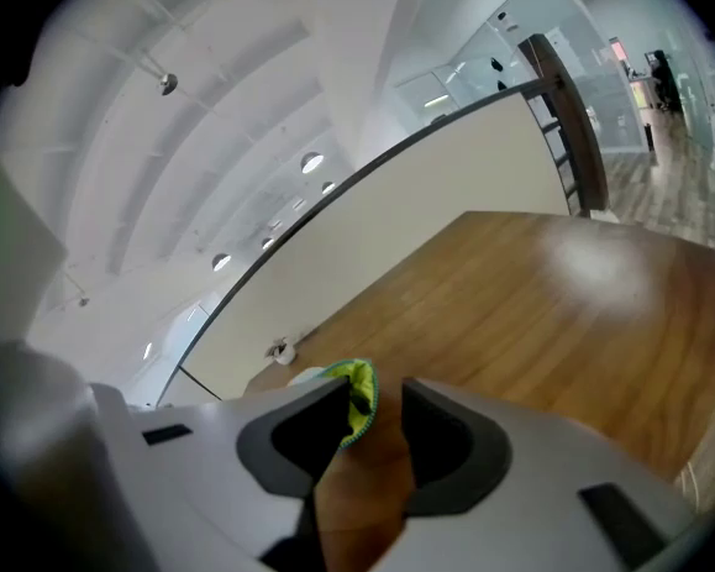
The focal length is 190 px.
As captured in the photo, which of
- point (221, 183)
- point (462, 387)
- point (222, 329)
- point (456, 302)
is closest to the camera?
point (462, 387)

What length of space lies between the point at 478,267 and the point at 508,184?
45.2 centimetres

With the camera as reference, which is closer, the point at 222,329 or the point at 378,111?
the point at 222,329

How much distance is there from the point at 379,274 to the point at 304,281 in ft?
0.729

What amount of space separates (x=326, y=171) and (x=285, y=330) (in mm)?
4409

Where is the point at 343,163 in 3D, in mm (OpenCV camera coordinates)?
(-356, -2841, 3889)

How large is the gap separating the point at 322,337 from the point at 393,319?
24.2 centimetres

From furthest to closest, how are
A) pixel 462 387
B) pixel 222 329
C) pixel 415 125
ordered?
pixel 415 125, pixel 222 329, pixel 462 387

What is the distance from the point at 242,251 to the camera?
4.538m

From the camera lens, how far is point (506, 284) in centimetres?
20.8

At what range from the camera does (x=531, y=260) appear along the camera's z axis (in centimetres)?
20.1

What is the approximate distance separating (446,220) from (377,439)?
54.4cm

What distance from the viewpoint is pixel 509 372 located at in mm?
134

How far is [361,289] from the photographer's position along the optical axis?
557mm

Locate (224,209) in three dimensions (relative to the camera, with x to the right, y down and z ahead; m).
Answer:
(-3.049, -1.716, 3.623)

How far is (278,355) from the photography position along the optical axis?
1.608ft

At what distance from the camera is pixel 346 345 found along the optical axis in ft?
1.272

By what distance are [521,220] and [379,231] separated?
344 mm

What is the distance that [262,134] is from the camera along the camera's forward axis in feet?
8.897

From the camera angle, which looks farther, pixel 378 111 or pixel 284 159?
pixel 284 159

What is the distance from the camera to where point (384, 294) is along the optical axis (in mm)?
443

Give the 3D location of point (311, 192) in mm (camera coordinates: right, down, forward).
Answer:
(-1132, -2265, 4208)

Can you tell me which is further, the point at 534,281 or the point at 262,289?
the point at 262,289
